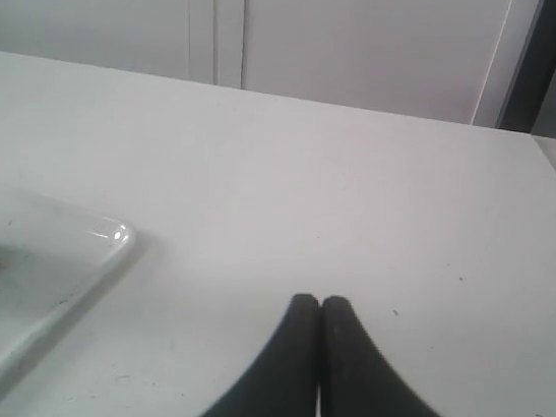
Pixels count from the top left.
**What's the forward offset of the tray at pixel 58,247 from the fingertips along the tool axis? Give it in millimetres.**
Roughly 255 millimeters.

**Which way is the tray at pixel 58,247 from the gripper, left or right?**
Left.

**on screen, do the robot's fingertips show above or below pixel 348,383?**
Above.

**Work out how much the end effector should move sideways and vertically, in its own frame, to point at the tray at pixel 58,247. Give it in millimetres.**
Left: 199 millimeters, down: 100 millimeters.

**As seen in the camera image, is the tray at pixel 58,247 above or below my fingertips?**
Above.

